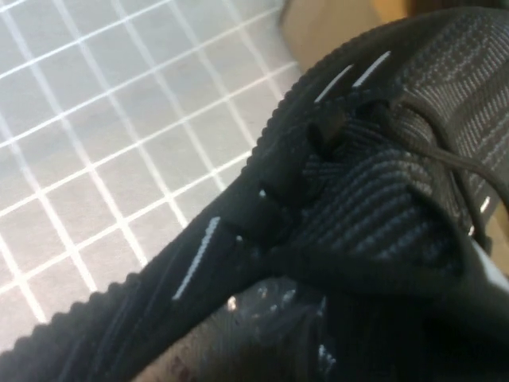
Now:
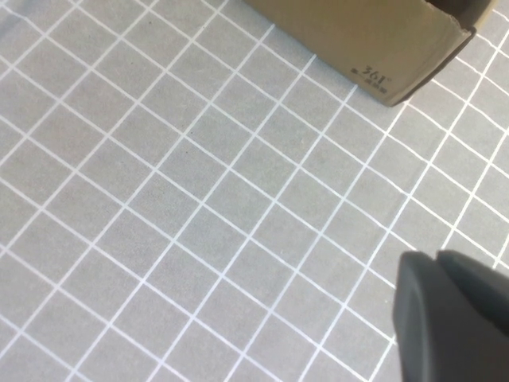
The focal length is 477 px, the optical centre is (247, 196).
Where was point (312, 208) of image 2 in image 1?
out of view
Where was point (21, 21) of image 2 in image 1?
[119, 119]
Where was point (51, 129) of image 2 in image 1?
[101, 251]
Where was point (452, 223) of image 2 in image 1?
out of view
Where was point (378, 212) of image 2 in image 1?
out of view
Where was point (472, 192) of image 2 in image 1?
out of view
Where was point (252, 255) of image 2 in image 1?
out of view
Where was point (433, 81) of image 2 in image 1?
out of view
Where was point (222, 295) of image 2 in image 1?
out of view
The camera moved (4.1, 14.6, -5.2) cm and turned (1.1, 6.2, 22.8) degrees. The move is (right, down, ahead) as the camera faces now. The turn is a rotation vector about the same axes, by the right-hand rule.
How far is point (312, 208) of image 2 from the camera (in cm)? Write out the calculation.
Match in image 1: out of view, so can't triangulate
Depth by eye ≈ 41.0 cm
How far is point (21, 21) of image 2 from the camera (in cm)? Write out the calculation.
Match in image 1: (119, 119)
Lens distortion: small
Corrected for the turn = (119, 119) rotated by (-1.1, -6.2, -22.8) degrees = (44, 193)
Disparity in y = 193 - 21 = 172 px
Pixels from centre = 193 - 196 = -3 px
Depth = (focal length × move down - pixels from centre × move ahead) / disparity = (477 × 14.6 - (-3) × (-5.2)) / 172 = (6964.2 - 15.6) / 172 = 6948.6 / 172 = 40.4 cm
